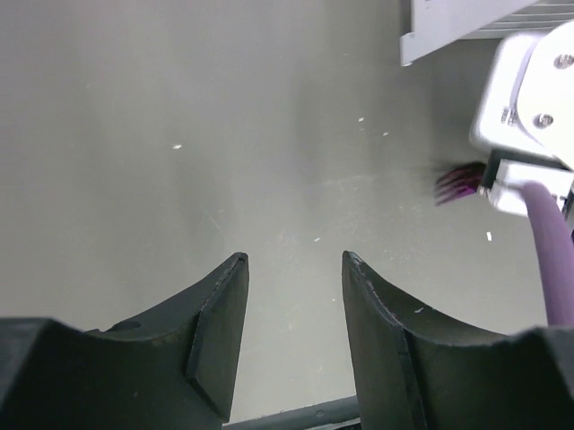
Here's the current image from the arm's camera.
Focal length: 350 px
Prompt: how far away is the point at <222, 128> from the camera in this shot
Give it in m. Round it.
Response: The point at <222, 128> has a depth from the camera of 0.24 meters.

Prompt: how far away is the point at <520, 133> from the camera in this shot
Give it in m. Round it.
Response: The point at <520, 133> has a depth from the camera of 0.12 meters.

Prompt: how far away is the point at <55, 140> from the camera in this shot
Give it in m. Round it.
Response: The point at <55, 140> has a depth from the camera of 0.23 meters.

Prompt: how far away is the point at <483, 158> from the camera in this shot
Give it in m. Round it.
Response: The point at <483, 158> has a depth from the camera of 0.27 meters.

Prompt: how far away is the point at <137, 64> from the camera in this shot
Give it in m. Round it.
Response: The point at <137, 64> has a depth from the camera of 0.23 meters.

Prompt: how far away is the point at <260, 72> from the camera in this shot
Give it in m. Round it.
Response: The point at <260, 72> has a depth from the camera of 0.24 meters.

